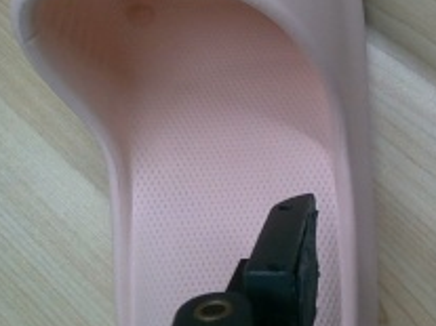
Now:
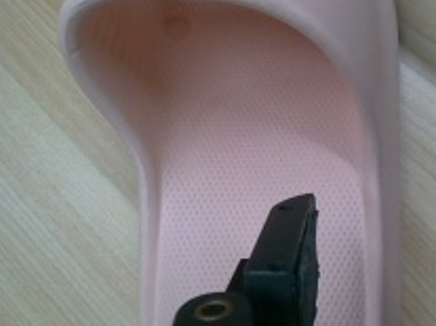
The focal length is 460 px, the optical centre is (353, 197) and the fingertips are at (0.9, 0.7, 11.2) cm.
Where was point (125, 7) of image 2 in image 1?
out of view
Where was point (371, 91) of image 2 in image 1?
[338, 72]
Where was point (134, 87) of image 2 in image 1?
[97, 75]
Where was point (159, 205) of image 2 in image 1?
[129, 193]
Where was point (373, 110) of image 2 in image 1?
[341, 90]
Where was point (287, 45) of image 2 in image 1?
[252, 29]
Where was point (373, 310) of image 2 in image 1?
[349, 289]
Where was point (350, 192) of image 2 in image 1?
[321, 172]
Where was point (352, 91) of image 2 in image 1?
[319, 73]
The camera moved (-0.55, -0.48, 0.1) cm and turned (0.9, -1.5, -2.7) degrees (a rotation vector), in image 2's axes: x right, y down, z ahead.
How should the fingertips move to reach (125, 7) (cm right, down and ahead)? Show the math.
Match in image 1: out of view, so can't triangulate
Depth: about 13.6 cm
Right of the camera = (x - centre x) * depth / focal length = (125 - 353) * 13.6 / 460 = -6.7 cm
Down from the camera = (y - centre y) * depth / focal length = (7 - 197) * 13.6 / 460 = -5.6 cm
Offset = (right, down, depth) - fingertips = (-6.7, -5.6, 13.6) - (0.9, 0.7, 11.2) = (-7.6, -6.3, 2.4) cm
Between the fingers? no
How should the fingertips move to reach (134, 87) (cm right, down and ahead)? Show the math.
Match in image 1: (97, 75)
Lens distortion: small, but the parallax is too slight for a reliable depth
Depth: about 14.8 cm
Right of the camera = (x - centre x) * depth / focal length = (134 - 353) * 14.8 / 460 = -7.0 cm
Down from the camera = (y - centre y) * depth / focal length = (87 - 197) * 14.8 / 460 = -3.5 cm
Offset = (right, down, depth) - fingertips = (-7.0, -3.5, 14.8) - (0.9, 0.7, 11.2) = (-7.9, -4.2, 3.6) cm
Between the fingers? no
